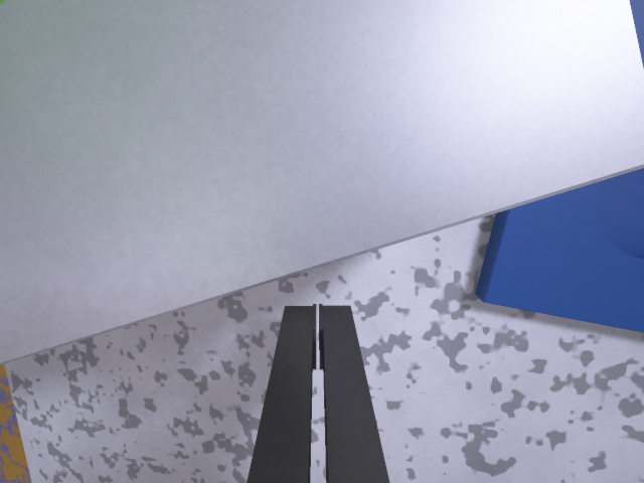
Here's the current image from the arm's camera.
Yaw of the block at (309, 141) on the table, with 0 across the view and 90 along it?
About 20°

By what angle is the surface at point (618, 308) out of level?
About 0°

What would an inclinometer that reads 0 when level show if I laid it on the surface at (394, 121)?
About 0°

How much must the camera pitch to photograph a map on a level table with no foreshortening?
About 14°

